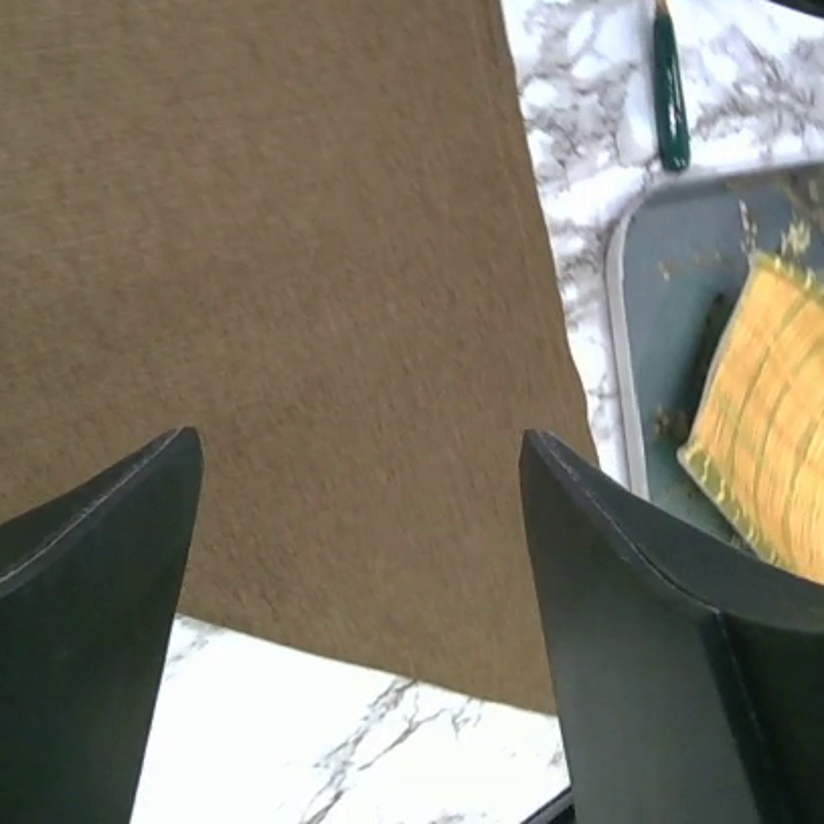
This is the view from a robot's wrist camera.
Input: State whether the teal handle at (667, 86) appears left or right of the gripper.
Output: Right
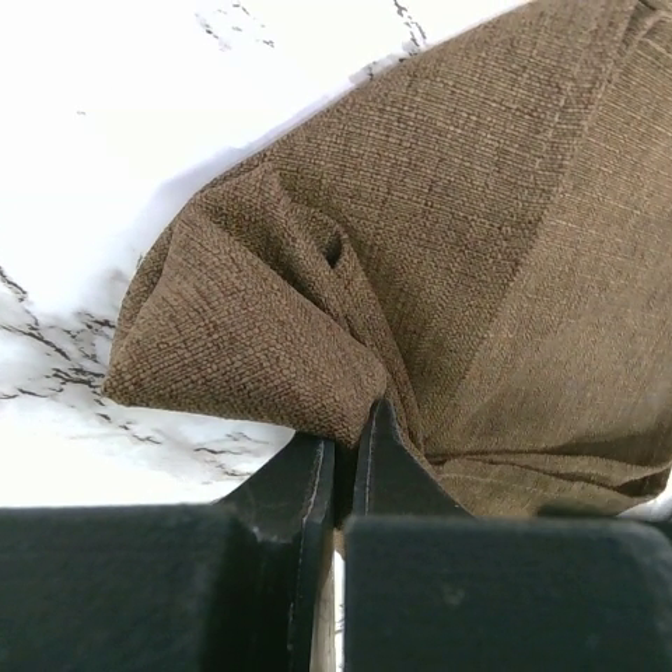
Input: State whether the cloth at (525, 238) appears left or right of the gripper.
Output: Right
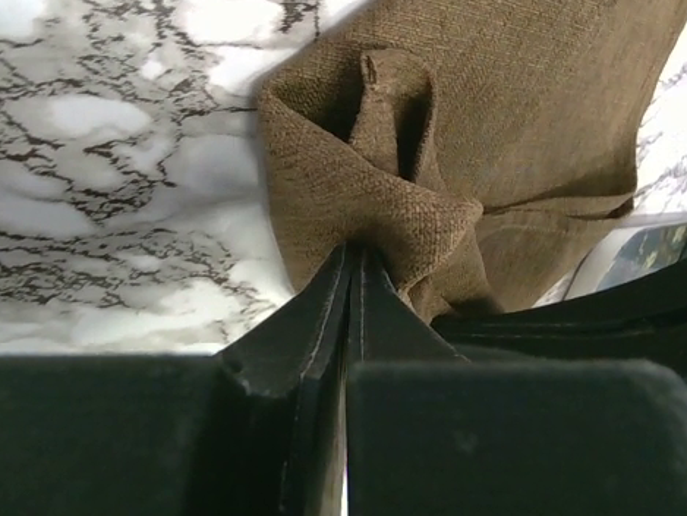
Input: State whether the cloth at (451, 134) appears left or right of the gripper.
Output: Right
